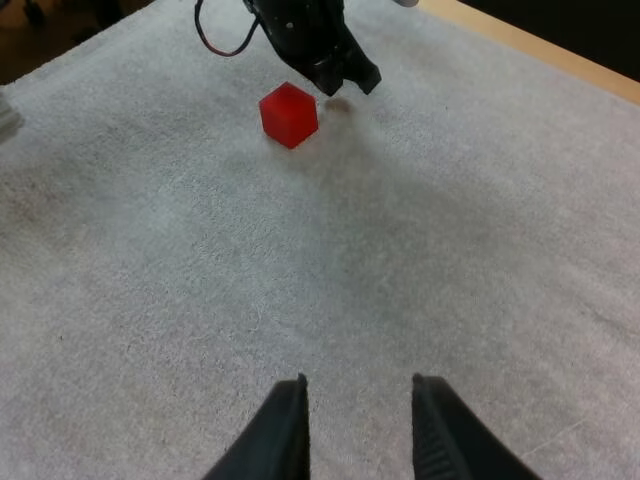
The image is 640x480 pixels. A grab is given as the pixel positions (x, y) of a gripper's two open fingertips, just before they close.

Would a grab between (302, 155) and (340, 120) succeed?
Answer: No

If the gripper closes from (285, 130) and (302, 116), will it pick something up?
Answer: No

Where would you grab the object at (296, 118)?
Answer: [[251, 111], [318, 141]]

